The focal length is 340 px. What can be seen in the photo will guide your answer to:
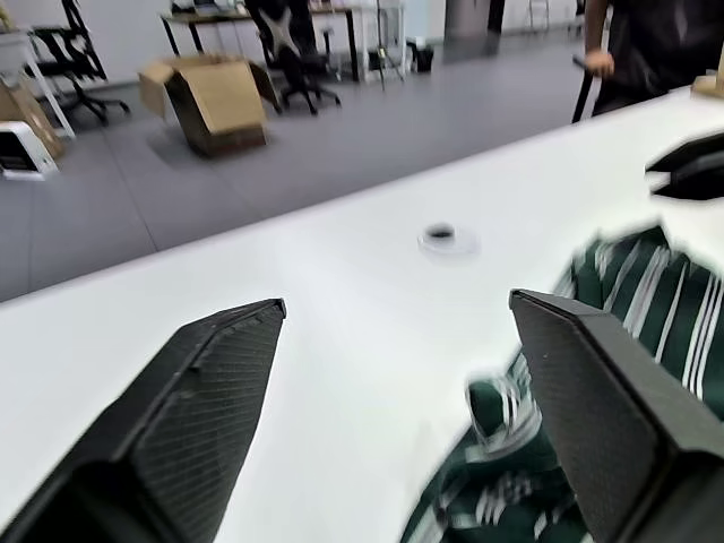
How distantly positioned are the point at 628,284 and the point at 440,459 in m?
0.214

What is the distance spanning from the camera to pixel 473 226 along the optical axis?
40.5 centimetres

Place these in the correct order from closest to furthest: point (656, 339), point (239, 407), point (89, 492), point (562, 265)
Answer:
point (89, 492) < point (239, 407) < point (656, 339) < point (562, 265)

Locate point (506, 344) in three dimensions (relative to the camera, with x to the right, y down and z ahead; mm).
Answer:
(104, 42, 266)

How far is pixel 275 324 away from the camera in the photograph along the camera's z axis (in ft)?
0.313

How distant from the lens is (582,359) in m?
0.065

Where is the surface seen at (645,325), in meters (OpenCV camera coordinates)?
(0.199, 0.025, 0.250)

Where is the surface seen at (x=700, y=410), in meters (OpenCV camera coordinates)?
(0.050, 0.018, 0.052)

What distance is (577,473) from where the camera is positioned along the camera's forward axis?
0.068 m

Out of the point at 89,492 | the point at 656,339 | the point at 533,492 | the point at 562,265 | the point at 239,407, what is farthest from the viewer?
the point at 562,265

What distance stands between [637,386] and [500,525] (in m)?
0.150

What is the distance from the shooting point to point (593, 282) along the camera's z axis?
0.959ft

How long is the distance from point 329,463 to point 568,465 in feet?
0.525

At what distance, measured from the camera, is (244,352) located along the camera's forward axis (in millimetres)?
77

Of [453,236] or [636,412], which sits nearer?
[636,412]

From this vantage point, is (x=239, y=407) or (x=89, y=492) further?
(x=239, y=407)

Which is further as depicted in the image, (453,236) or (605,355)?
(453,236)

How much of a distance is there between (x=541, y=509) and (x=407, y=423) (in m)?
0.081

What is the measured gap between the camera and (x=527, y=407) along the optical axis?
207mm

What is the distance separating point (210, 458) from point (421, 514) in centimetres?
15.5

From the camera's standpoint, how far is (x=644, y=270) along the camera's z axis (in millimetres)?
288

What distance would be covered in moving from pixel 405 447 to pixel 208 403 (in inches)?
6.68

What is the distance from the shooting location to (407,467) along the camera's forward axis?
0.197m
